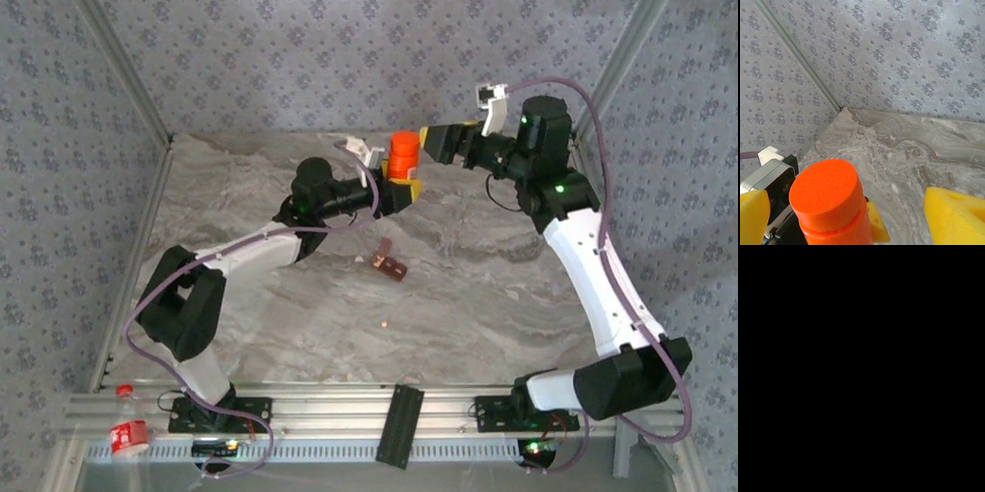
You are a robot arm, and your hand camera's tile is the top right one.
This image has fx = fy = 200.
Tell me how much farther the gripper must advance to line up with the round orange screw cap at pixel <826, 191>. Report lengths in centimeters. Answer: 3.0 centimeters.
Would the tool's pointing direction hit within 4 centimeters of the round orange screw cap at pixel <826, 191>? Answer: Yep.
